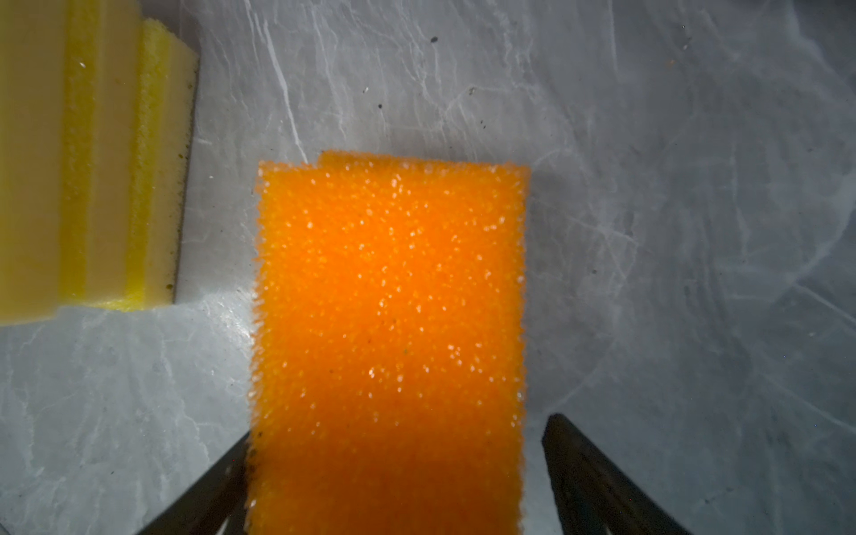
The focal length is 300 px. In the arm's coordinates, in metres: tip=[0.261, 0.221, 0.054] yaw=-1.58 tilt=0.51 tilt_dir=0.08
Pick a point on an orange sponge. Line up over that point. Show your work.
Orange sponge: pixel (346, 313)
Spot straight below the gripper: (426, 384)
Gap right in the image ≈ -0.017 m
Gap up in the image ≈ 0.038 m
Image right, in the arm's axes = (cos(yaw), sin(yaw)) = (cos(-1.58), sin(-1.58)) = (-0.009, -1.000)
Image up, in the arm's axes = (-sin(yaw), cos(yaw)) = (1.000, -0.009)
Move = gap right · image right + gap up · image up = -0.017 · (-0.009, -1.000) + 0.038 · (1.000, -0.009) = (0.038, 0.017) m
Goal = tip + move = (0.261, 0.221) + (0.038, 0.017) = (0.299, 0.238) m
Distance to move = √(0.038² + 0.017²) = 0.042 m
Lined up already (within 0.02 m)? 0.042 ≥ 0.02, so no
